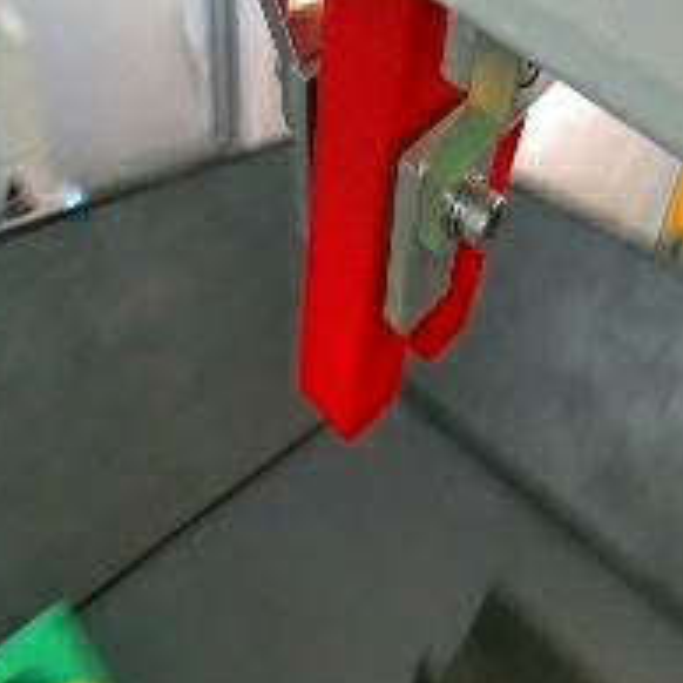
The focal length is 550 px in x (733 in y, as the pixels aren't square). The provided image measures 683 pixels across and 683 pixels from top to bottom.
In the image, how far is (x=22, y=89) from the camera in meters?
0.532

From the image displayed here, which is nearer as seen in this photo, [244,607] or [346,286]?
[346,286]

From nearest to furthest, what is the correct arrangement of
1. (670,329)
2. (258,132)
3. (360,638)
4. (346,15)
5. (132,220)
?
(346,15) < (360,638) < (132,220) < (670,329) < (258,132)

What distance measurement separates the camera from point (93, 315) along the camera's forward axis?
43.1 cm

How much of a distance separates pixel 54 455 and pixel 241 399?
15.6 cm

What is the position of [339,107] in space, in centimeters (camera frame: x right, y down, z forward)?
(0.0, -3.6, 11.6)

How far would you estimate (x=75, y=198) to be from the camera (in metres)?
0.642

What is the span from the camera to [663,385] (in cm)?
48.4

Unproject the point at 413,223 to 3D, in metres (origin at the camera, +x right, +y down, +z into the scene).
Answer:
(0.015, -0.019, 0.118)

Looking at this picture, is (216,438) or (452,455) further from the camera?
(452,455)

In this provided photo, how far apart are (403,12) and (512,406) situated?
47.2 centimetres

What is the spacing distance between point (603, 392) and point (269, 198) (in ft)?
1.123

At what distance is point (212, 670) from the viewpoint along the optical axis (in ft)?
1.248

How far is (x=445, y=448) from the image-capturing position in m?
0.546

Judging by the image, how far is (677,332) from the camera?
49.0cm

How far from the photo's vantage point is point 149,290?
0.461 m

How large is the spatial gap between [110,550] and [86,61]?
0.699m

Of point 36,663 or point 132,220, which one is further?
point 132,220

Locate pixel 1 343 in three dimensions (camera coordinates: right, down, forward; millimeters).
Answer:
(-244, 1, 391)

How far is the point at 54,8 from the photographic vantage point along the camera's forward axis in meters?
0.830

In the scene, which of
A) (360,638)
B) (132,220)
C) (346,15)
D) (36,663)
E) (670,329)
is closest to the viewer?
(346,15)

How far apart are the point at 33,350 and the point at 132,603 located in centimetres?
16.0

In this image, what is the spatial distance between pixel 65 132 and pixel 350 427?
90.9cm
